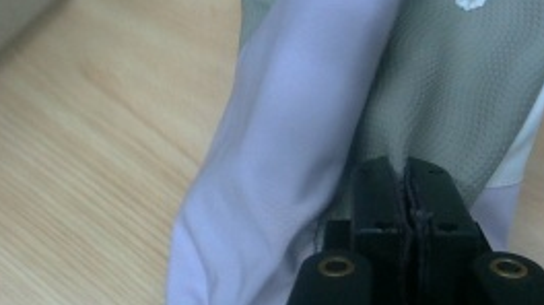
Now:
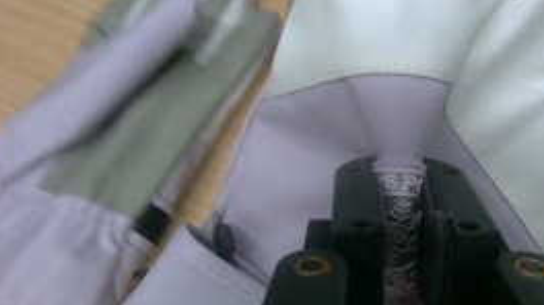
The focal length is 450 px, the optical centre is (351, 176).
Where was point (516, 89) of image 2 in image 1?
out of view
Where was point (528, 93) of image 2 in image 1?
out of view
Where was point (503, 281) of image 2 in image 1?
on the gripper
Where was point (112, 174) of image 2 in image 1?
out of view
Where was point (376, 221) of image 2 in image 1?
on the gripper
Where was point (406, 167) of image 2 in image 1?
moved
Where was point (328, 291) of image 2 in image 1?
on the gripper
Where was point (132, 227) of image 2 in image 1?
out of view
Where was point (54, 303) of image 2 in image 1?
out of view
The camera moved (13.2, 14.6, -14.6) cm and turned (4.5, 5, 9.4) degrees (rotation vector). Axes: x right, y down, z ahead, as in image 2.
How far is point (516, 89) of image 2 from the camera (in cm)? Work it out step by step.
Match in image 1: out of view, so can't triangulate
Estimated depth ≈ 10.7 cm
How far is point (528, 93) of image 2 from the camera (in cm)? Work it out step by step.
Match in image 1: out of view, so can't triangulate
Estimated depth ≈ 10.7 cm
